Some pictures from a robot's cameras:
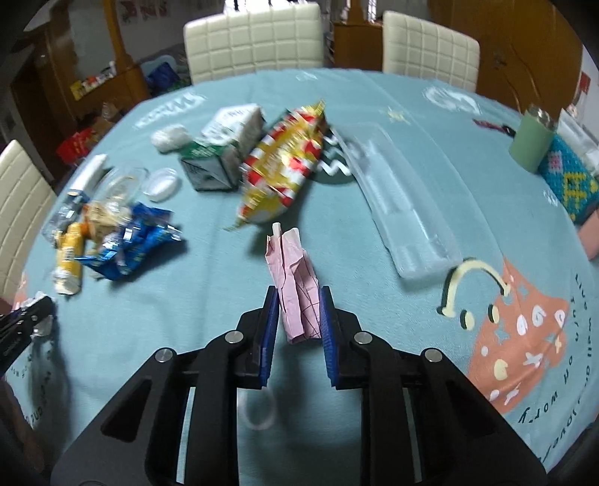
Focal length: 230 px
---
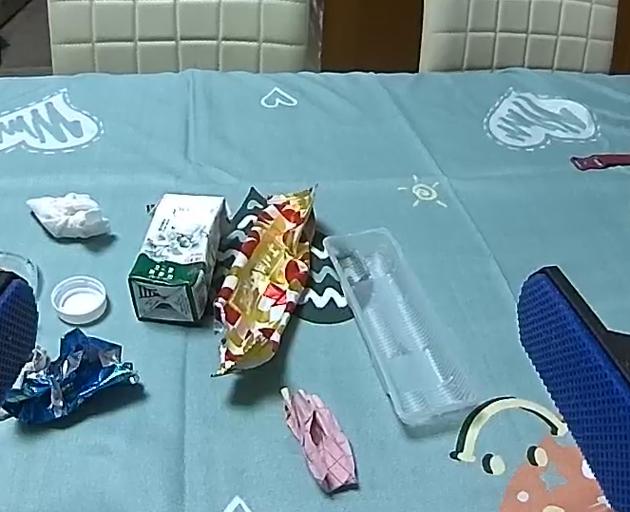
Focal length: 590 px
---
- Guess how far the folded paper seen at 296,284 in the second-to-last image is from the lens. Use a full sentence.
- Seen from the camera, the folded paper seen at 296,284 in the second-to-last image lies at a depth of 4.8 in.
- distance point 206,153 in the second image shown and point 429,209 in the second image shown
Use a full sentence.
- The direct distance between point 206,153 in the second image shown and point 429,209 in the second image shown works out to 9.0 in.
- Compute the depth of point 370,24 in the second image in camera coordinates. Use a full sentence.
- The depth of point 370,24 in the second image is 79.1 in.
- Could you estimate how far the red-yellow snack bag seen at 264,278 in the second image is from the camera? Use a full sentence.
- From where the picture was taken, the red-yellow snack bag seen at 264,278 in the second image is about 16.6 in away.
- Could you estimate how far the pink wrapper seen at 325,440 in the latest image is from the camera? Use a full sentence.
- The z-distance from the camera to the pink wrapper seen at 325,440 in the latest image is 12.8 in.
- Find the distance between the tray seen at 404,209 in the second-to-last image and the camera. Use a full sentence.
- The tray seen at 404,209 in the second-to-last image is at a depth of 6.9 in.
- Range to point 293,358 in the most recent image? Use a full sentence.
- Along the camera's viewing axis, point 293,358 in the most recent image is 15.2 in out.
